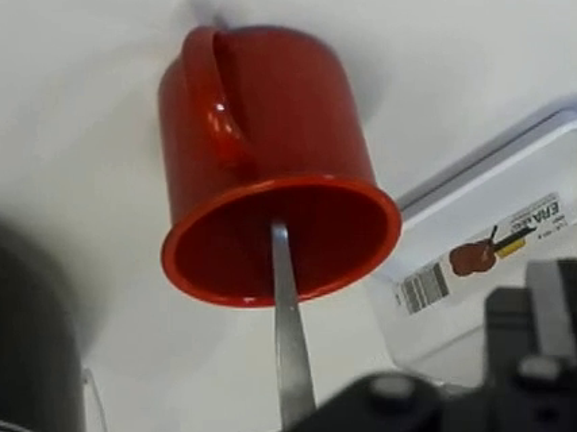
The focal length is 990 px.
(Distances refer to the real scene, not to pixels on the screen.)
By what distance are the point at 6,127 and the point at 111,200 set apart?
6.7 centimetres

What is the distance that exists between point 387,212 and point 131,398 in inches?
13.22

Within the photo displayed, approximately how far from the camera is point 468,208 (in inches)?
18.52

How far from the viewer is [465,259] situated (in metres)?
0.467

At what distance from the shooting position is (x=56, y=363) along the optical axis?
18.07 inches

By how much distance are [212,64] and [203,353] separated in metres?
0.301

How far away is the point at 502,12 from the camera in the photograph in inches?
15.69

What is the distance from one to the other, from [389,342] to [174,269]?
158mm

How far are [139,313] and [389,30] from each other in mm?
239

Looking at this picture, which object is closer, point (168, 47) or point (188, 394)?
point (168, 47)

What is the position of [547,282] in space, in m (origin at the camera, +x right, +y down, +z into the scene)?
(0.042, 0.011, 0.158)

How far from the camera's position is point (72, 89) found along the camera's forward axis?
15.62 inches

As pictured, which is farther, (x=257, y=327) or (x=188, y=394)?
(x=188, y=394)

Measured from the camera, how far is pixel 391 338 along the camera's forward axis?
493 millimetres

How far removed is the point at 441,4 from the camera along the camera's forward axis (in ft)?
1.275

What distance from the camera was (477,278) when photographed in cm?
46.2

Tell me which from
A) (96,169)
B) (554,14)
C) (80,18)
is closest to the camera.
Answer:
(80,18)

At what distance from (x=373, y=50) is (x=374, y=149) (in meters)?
0.068

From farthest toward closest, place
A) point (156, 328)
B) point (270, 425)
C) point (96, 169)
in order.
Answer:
1. point (270, 425)
2. point (156, 328)
3. point (96, 169)

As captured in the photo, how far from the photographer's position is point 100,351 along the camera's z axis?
58.5cm

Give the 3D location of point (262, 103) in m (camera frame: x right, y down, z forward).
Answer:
(-0.009, -0.040, 0.353)

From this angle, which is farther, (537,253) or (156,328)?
(156,328)

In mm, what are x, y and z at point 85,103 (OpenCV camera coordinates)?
(-80, -45, 405)
